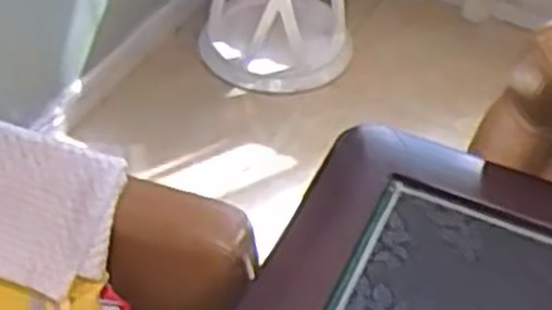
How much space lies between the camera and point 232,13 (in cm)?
211.9

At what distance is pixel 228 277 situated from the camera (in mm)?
1051

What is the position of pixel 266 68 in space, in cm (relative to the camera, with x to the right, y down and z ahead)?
(-2.3, -20.8, 210.5)

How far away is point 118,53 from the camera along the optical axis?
1.98 meters

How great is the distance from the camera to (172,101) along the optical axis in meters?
2.04

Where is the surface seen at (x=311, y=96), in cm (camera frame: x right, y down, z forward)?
(8.5, -14.0, 207.7)

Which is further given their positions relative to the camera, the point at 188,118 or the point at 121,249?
the point at 188,118

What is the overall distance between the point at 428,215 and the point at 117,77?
1198 millimetres

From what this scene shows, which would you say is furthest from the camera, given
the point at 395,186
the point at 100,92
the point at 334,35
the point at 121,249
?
the point at 334,35

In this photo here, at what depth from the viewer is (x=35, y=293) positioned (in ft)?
3.36

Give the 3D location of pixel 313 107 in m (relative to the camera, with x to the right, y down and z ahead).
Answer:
(0.087, -0.112, 2.068)

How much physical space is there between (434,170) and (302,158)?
100.9 cm

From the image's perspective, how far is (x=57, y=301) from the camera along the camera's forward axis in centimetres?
102.2

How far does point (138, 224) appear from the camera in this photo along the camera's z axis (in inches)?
41.10

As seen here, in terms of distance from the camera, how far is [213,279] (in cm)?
105.8

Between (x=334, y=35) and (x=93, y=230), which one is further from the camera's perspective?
(x=334, y=35)

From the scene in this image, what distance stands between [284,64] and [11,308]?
46.35 inches

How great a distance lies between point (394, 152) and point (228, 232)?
0.21m

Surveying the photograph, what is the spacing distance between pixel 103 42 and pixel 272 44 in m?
0.39

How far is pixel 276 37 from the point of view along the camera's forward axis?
80.31 inches

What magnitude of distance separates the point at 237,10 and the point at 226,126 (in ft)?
1.02

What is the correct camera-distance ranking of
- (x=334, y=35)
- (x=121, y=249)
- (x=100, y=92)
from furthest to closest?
(x=334, y=35) > (x=100, y=92) > (x=121, y=249)

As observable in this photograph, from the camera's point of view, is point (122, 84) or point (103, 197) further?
point (122, 84)
